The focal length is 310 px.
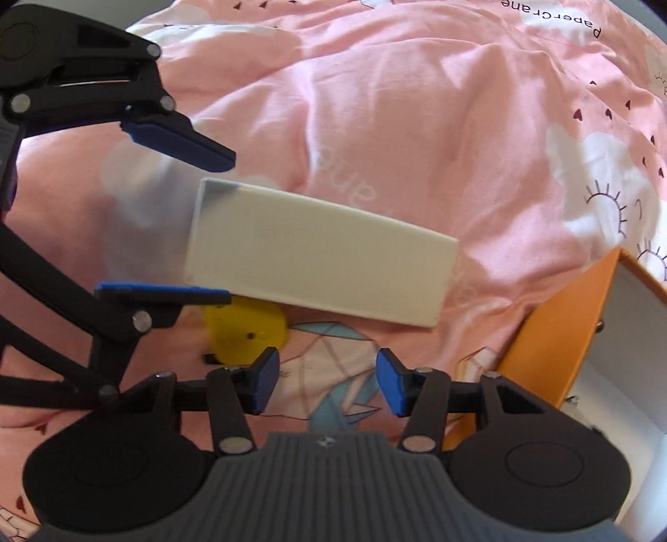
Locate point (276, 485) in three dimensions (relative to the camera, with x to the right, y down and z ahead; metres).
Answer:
(-0.008, 0.033, 0.042)

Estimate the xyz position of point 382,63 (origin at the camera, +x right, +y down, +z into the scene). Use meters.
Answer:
(0.040, -0.163, 0.191)

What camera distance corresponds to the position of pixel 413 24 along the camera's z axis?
0.710 feet

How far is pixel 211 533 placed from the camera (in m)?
0.031

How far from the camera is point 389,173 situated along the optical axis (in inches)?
7.54

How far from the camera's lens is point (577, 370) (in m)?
0.085

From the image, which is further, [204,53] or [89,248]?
[204,53]

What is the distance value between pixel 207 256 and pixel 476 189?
18.1 centimetres

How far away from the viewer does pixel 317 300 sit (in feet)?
0.574

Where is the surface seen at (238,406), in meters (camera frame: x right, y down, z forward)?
(-0.023, 0.033, 0.074)

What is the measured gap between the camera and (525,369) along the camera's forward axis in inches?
5.41

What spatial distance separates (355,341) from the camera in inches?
8.06

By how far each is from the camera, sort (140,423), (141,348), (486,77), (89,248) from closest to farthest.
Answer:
(140,423), (89,248), (141,348), (486,77)

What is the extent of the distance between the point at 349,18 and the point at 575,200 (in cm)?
28.9

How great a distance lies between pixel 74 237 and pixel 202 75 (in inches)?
6.55

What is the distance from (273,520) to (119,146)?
0.702 feet

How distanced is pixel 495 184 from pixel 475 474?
0.205 m

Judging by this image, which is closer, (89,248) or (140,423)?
(140,423)

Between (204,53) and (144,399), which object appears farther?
(204,53)

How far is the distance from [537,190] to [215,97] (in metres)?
0.264

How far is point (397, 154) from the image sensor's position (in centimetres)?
19.0

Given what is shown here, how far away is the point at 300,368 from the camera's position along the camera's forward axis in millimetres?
202

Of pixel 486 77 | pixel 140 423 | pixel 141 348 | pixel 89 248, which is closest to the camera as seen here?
pixel 140 423
